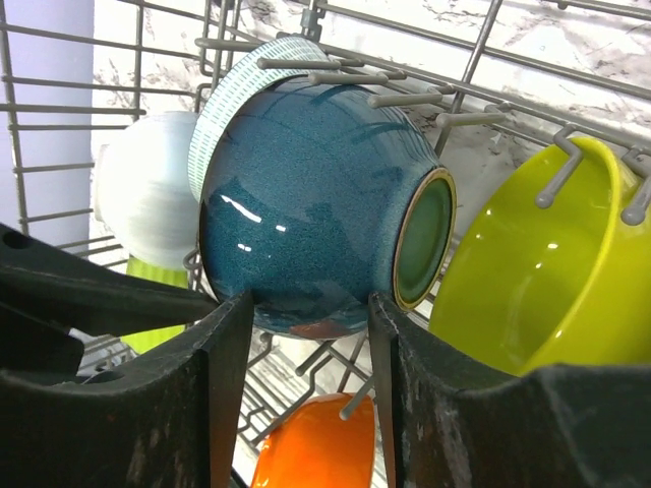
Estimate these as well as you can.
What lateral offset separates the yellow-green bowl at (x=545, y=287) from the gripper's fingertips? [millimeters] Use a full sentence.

To line the gripper up with the yellow-green bowl at (x=545, y=287), it needs to move 113 mm right.

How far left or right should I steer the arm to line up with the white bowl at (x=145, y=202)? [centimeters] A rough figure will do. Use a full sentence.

The side-to-side move that centers the gripper on the white bowl at (x=145, y=202) is 11 cm left.

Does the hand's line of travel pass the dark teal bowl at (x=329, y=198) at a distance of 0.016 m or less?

no

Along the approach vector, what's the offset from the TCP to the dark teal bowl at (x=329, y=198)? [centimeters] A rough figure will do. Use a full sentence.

The remaining forward travel before the fingers are even with the dark teal bowl at (x=329, y=198) is 2 cm.

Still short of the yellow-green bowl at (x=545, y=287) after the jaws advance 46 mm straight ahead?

no

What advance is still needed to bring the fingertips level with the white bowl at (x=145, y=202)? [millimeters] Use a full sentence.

For the fingertips to be even with the white bowl at (x=145, y=202), the arm must advance 99 mm.

